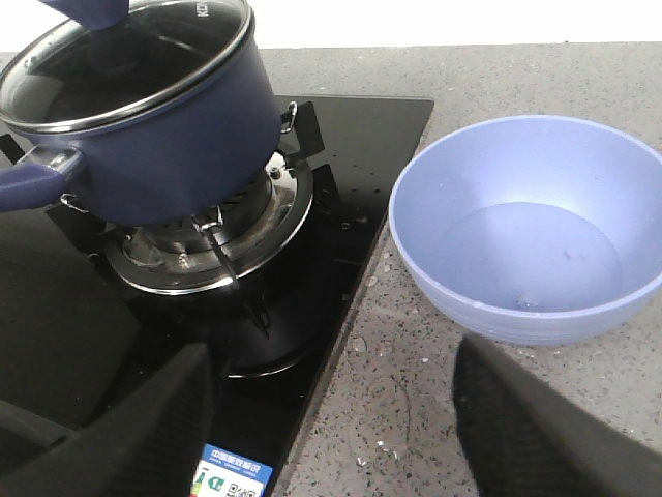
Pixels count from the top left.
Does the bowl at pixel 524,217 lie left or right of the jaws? Confirmed: right.
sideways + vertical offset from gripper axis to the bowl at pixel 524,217 Go 12.7 cm right and 3.4 cm down.
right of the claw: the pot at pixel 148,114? No.
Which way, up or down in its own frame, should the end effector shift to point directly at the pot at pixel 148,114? You'd move up.
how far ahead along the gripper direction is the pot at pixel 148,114 18.1 cm forward.
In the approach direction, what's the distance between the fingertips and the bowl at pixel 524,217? About 21.7 cm along the axis.
